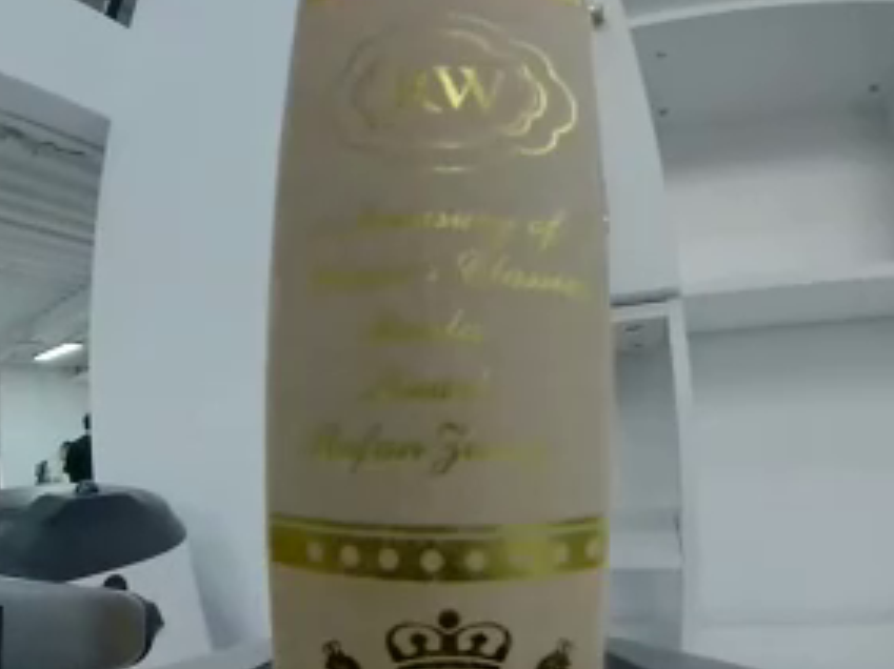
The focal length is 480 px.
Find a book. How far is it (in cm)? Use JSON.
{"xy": [447, 332], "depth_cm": 5.7}
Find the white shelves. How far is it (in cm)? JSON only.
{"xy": [882, 285], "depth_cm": 36.8}
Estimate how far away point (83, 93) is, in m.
1.294
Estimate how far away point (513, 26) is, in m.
0.060
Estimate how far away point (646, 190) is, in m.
0.418
